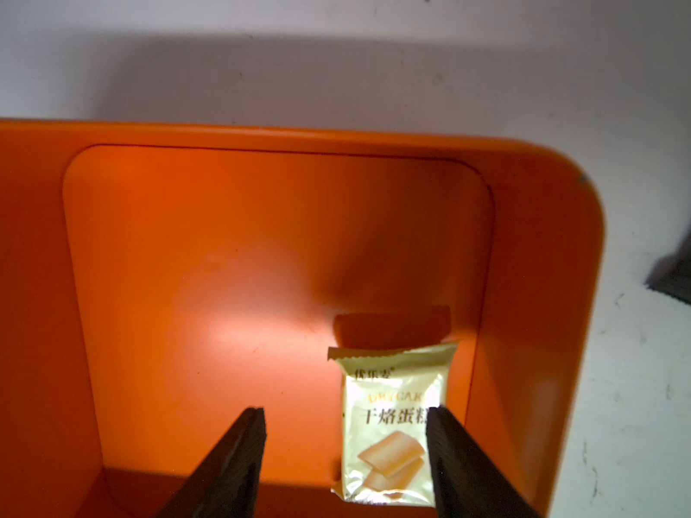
Find the distance between the shallow orange plastic tray near (241, 277) and the camera. Give it in cm. 13 centimetres.
Work out how far the cream cookie packet near (394, 403) is from the camera's viewpoint. Give it in cm. 12 centimetres.
Tell which is farther away: pixel (260, 203) or pixel (261, 432). Pixel (260, 203).
Report the depth value at pixel (459, 120). Give it in cm. 11 centimetres.
How far does pixel (131, 246) lie from the point of view of this shot in cm? 12 centimetres.
So how far away from us is pixel (66, 323) in this picture in cm? 12 centimetres.
